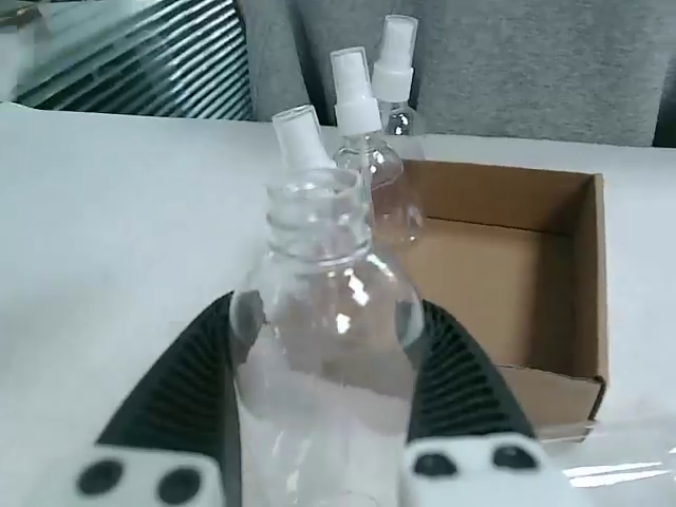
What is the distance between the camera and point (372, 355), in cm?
approximately 10.4 cm
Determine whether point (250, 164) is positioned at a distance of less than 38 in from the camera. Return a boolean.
true
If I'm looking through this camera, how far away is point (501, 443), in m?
approximately 0.080 m
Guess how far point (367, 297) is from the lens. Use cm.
approximately 10.0 cm
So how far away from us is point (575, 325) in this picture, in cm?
approximately 29.3 cm
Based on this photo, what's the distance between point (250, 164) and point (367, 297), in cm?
approximately 43.6 cm
